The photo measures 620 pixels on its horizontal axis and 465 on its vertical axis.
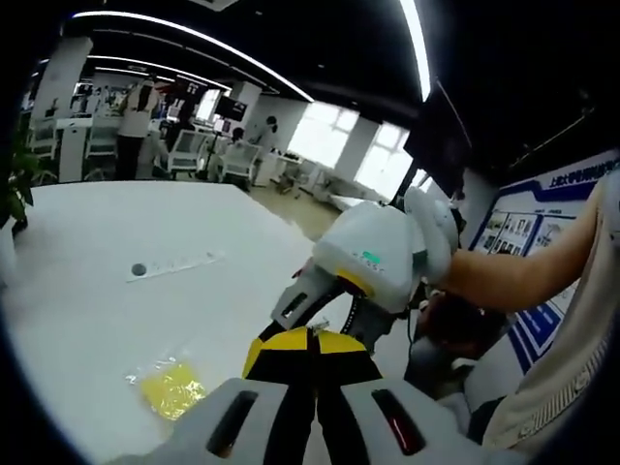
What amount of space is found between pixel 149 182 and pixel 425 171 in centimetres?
124.9

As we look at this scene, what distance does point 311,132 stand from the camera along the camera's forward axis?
5.274 meters

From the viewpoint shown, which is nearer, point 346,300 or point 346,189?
point 346,300

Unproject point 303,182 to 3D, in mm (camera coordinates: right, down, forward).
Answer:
(-253, -1284, 5134)

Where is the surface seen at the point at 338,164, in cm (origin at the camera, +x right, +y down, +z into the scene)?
(64.3, -176.9, 505.9)

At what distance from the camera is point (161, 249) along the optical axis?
0.437 meters

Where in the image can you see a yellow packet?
(172,387)

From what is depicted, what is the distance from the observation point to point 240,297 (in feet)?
1.463

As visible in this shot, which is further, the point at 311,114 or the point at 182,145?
the point at 311,114

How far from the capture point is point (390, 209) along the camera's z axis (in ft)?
0.402

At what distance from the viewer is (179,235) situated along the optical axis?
0.524 meters

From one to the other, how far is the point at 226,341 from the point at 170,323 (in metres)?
0.116

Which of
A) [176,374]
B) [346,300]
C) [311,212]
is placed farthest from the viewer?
[311,212]

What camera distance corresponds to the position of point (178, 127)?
1.881 meters

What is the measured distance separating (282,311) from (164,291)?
0.348 m

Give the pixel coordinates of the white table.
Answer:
(87, 320)

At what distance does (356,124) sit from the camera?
15.564 feet

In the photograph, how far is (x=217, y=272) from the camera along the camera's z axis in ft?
1.583

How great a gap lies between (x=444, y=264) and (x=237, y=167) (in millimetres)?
3223
